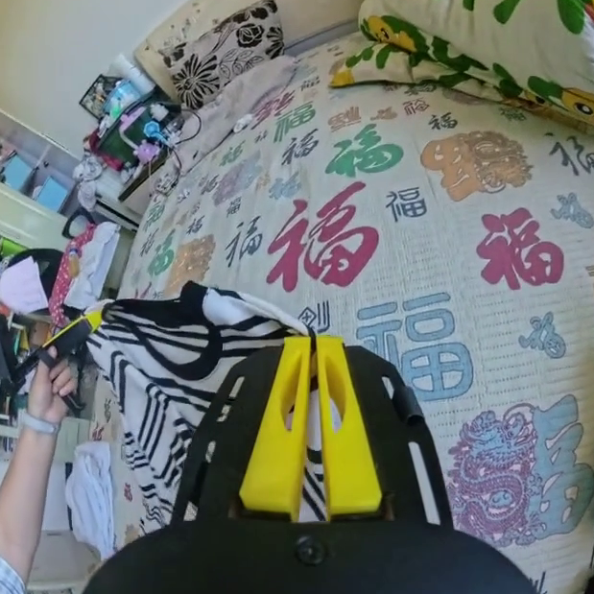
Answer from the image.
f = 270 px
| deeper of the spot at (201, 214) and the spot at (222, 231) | The spot at (201, 214). |
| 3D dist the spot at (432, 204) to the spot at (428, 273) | 12.3 cm. |
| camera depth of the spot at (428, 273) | 33.5 cm. |
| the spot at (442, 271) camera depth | 32.5 cm. |
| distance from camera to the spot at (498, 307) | 27.1 cm. |
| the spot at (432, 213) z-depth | 37.0 cm. |
